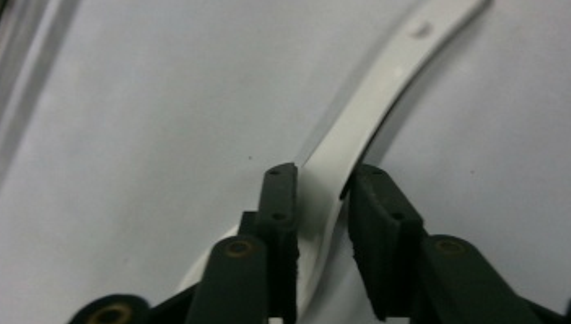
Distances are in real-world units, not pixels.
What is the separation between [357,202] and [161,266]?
77 millimetres

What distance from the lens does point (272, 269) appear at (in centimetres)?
7.0

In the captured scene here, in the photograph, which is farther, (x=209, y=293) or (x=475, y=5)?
(x=475, y=5)

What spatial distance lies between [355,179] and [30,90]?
0.13 metres

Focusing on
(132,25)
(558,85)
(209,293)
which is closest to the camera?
(209,293)

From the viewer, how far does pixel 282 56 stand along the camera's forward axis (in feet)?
0.38

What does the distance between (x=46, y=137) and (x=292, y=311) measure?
11.6cm

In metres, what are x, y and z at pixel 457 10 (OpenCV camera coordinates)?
(0.051, -0.045, 0.103)

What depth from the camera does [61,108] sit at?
0.432 ft

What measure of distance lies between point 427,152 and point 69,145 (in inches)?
4.93

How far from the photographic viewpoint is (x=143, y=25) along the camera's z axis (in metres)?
0.12

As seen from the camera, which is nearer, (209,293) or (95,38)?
(209,293)

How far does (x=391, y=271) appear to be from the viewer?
0.07 metres

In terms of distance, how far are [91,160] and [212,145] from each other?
47 millimetres

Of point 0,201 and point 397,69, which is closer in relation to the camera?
point 397,69

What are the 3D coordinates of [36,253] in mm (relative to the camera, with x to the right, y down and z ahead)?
(-95, 35, 135)

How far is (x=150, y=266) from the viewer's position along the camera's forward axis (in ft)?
0.41

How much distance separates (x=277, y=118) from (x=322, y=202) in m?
0.04

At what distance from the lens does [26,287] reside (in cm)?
13.6

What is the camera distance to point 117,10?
0.413ft

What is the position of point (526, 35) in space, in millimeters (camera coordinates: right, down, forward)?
(70, -37, 100)

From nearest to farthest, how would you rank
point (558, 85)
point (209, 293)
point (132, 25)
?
point (209, 293)
point (558, 85)
point (132, 25)

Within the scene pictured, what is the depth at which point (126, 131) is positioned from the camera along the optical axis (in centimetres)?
12.6
